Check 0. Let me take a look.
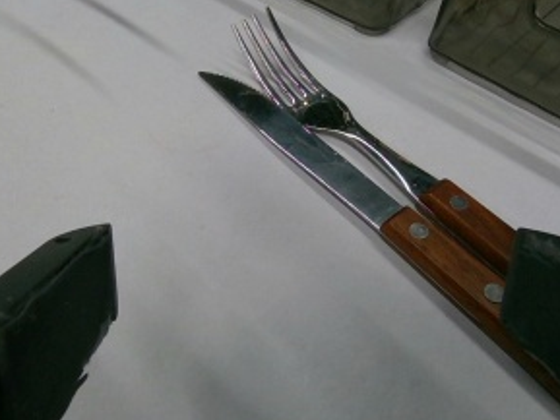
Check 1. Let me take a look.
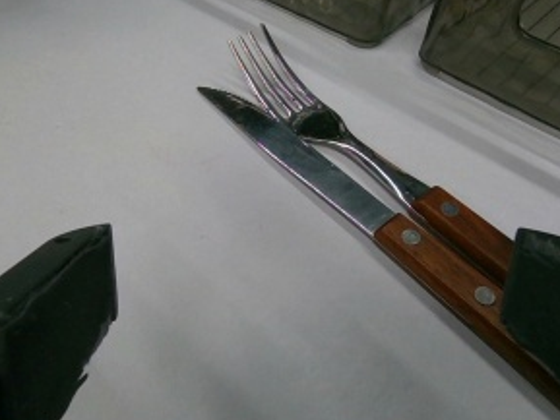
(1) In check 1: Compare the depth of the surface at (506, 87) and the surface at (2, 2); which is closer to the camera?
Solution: surface at (506, 87)
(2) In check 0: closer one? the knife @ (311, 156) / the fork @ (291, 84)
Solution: knife
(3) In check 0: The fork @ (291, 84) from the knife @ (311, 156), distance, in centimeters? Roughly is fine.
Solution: 4
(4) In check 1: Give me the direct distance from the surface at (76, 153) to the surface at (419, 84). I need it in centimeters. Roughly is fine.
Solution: 15
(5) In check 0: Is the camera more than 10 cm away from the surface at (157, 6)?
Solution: yes
